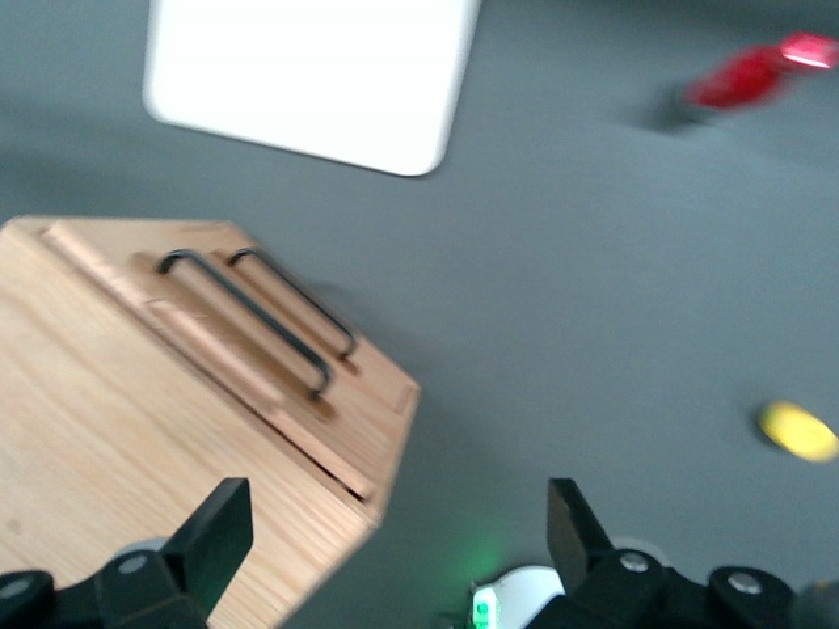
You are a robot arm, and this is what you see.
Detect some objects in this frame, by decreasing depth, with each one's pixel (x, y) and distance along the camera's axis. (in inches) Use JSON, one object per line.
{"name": "white rectangular board", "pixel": [371, 84], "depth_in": 24.5}
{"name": "yellow round object", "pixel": [796, 430], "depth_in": 24.2}
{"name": "wooden drawer box", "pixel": [146, 364], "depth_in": 12.7}

